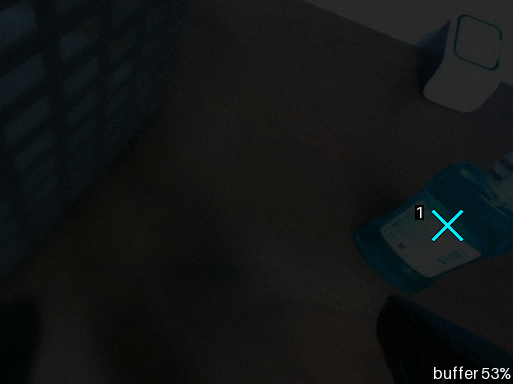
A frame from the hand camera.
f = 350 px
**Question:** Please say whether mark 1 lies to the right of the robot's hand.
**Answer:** yes

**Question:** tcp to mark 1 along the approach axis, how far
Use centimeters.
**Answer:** 15.7 centimeters

